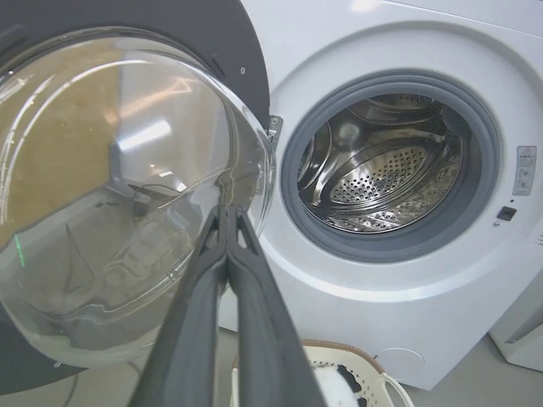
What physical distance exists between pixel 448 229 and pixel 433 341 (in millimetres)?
259

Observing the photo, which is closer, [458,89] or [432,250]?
[458,89]

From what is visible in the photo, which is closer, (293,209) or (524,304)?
(293,209)

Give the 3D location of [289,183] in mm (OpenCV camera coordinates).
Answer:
(31, -35, 512)

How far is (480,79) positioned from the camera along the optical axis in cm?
41.4

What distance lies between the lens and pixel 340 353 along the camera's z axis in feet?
1.908

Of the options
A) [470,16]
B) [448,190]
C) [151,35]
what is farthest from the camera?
[448,190]

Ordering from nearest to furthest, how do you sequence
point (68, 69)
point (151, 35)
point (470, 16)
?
point (68, 69), point (151, 35), point (470, 16)

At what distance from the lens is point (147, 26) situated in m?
0.208

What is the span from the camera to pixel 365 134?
0.821 metres

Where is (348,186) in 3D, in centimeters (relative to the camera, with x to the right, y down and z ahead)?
(23.1, -5.1, 88.8)

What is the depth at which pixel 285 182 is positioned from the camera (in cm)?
51.1

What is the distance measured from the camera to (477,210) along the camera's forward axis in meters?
0.496

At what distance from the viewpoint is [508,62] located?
15.61 inches

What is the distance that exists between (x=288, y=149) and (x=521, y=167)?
36.0 centimetres

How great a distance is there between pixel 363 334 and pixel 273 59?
0.577 metres

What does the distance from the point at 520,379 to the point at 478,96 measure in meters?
0.853

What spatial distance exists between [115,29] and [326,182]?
766 millimetres

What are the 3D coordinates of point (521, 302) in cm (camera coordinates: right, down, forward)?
(70.8, 28.2, 84.9)

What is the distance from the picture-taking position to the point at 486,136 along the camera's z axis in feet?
1.448

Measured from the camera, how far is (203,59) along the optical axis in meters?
0.262

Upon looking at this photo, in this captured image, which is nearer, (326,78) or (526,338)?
(326,78)

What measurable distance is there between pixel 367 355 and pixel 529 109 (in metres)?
0.499
